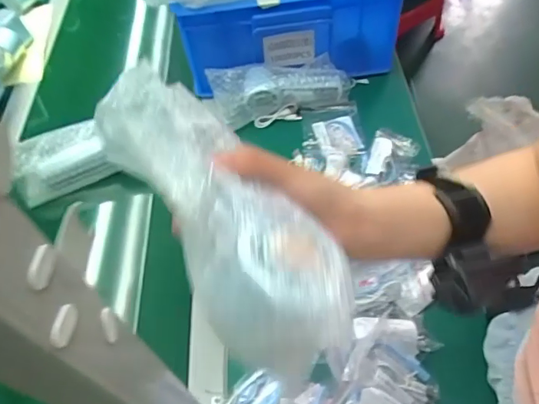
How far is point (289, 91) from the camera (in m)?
0.70
